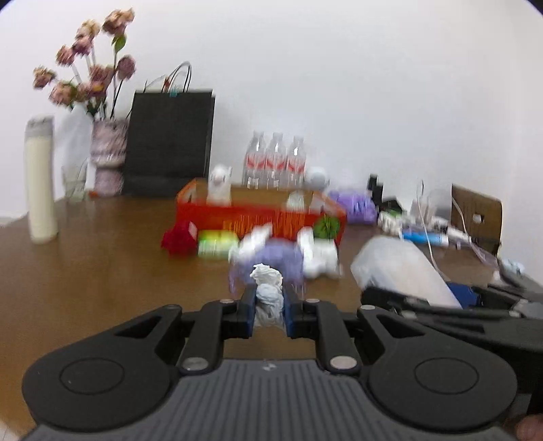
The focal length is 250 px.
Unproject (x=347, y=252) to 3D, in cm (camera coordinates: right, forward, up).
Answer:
(14.8, 47.2, -4.9)

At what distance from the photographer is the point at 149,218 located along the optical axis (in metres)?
0.514

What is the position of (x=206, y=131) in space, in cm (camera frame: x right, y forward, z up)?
(-17.3, 63.9, 25.9)

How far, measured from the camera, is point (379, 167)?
0.846m

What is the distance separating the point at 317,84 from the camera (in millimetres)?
730

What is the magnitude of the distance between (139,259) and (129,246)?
0.174 ft

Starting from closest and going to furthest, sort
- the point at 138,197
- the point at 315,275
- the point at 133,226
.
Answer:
the point at 315,275 → the point at 133,226 → the point at 138,197

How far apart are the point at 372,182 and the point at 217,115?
0.571 metres

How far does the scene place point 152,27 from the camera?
58.9 centimetres

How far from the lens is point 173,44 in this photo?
0.628 meters

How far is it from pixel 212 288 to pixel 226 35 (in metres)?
0.779

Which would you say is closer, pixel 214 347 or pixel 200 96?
pixel 214 347

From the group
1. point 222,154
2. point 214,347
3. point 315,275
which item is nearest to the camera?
point 214,347

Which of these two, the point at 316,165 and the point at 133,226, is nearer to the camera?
the point at 133,226

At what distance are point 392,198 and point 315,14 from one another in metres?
0.738

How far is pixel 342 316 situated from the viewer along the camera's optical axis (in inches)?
3.69

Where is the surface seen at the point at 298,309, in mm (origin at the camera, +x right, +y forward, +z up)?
(12, 105, -35)

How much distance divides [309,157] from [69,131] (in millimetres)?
891

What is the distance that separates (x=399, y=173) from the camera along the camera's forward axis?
863mm

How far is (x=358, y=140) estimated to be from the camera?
806mm

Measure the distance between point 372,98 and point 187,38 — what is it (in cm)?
66.8

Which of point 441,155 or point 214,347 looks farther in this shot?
point 441,155

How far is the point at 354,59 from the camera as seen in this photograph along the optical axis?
2.319 ft
